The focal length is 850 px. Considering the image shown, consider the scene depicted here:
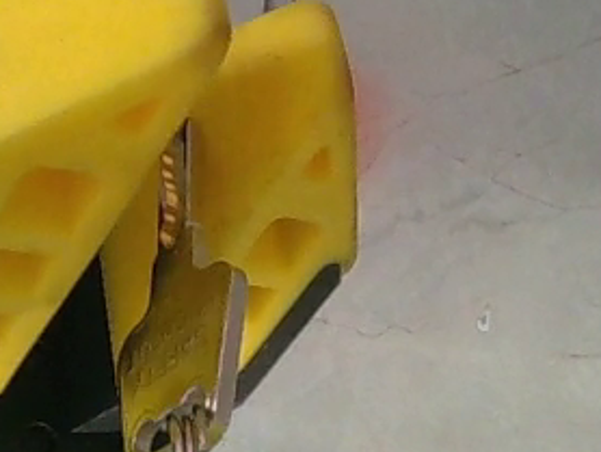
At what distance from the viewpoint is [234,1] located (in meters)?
0.42

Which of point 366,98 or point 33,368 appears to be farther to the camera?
point 366,98

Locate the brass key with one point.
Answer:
[189, 327]

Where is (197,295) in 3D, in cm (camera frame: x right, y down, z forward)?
(-1.4, 1.0, 11.7)

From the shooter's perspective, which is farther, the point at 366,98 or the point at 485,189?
the point at 366,98

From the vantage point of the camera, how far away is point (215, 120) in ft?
0.38

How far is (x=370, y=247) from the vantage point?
1.216 feet

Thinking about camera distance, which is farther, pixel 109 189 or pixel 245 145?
pixel 245 145

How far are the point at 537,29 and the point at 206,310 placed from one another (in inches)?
8.61

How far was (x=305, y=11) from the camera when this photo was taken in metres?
0.11

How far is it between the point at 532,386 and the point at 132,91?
0.26 metres

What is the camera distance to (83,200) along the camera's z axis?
0.303 ft

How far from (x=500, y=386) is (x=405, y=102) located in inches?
4.48

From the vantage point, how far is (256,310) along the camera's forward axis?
127 mm

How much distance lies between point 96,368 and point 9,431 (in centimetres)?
1.7

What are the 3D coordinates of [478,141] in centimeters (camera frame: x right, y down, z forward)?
(6.4, -3.1, 32.2)

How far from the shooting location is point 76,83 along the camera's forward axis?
0.08 meters

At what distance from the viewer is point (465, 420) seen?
1.122ft
